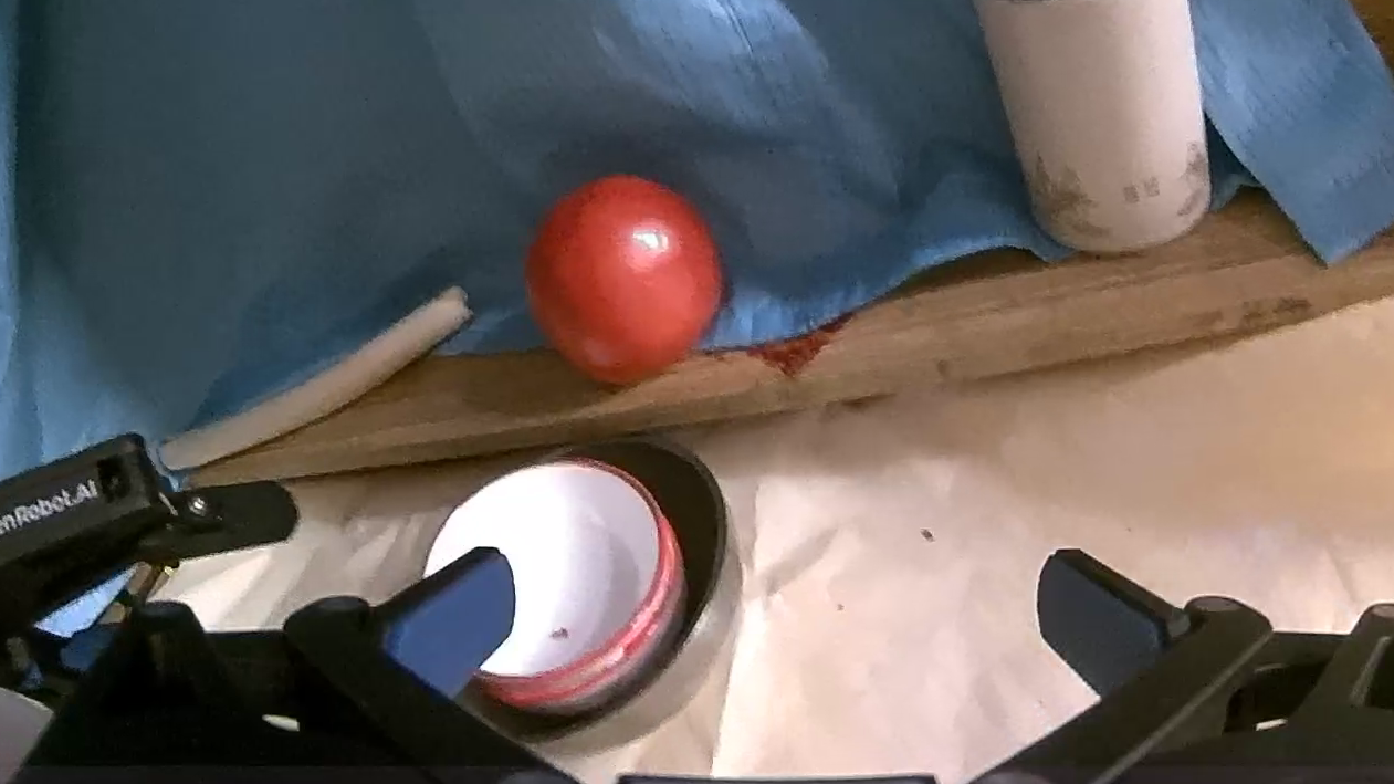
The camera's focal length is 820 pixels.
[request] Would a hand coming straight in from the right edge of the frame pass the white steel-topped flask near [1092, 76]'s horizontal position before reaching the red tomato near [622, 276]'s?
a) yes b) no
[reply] a) yes
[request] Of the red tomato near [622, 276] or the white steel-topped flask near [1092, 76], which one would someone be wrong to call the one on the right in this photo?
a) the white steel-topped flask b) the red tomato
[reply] b) the red tomato
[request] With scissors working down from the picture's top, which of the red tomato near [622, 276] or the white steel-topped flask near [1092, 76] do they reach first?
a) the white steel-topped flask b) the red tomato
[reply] a) the white steel-topped flask
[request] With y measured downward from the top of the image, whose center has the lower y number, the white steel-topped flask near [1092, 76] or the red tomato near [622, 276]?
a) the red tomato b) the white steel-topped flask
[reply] b) the white steel-topped flask
